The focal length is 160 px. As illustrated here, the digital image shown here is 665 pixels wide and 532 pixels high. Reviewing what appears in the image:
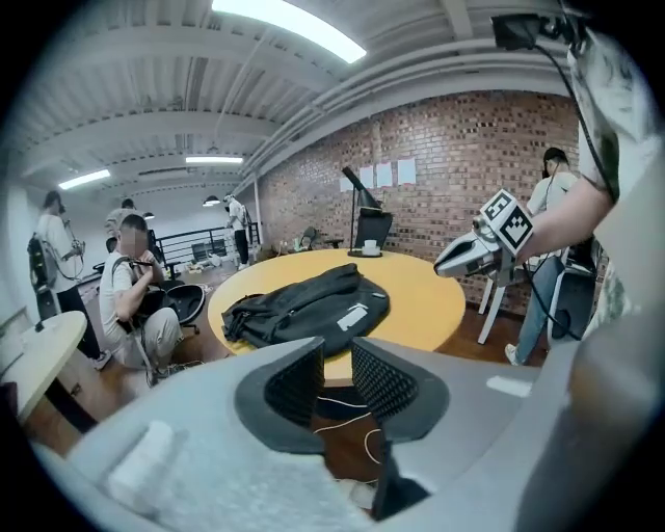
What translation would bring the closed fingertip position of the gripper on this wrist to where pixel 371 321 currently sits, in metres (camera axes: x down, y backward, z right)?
(0.072, -0.208, 0.068)

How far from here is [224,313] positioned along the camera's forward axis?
1.117ft

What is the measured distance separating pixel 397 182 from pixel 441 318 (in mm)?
1853

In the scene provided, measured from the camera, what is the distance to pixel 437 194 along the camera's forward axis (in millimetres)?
1444

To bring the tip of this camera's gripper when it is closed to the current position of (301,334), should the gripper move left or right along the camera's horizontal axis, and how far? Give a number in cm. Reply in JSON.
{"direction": "left", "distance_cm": 6.8}

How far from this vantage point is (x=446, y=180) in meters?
1.340

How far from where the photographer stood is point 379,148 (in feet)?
5.685

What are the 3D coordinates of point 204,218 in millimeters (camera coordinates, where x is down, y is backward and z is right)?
(-1588, -4533, -4696)

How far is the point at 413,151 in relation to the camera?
147.4 centimetres

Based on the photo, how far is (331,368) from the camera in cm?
23.1

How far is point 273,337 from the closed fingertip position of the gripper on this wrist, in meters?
0.208

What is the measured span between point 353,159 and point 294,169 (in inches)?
62.84

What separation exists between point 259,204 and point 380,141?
14.067ft

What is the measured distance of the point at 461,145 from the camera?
1.110m

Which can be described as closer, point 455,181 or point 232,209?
point 455,181

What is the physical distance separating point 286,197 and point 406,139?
2.833 meters

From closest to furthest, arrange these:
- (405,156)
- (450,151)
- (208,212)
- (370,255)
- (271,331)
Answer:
1. (271,331)
2. (370,255)
3. (450,151)
4. (405,156)
5. (208,212)

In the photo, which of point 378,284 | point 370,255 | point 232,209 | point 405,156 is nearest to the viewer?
point 378,284

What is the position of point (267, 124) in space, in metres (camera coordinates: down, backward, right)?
(-2.713, -2.314, -1.325)

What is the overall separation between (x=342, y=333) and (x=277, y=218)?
4.200 meters

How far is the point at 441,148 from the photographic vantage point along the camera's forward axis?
1262mm

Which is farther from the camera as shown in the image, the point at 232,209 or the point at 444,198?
the point at 232,209

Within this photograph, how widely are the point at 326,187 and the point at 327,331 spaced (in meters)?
2.664

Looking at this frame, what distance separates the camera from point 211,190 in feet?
14.808

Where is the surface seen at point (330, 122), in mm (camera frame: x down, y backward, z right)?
(-2362, -2098, -78)

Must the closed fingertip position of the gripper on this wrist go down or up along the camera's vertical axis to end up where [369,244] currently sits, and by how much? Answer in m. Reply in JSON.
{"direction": "up", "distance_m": 0.163}

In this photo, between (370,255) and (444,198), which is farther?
(444,198)
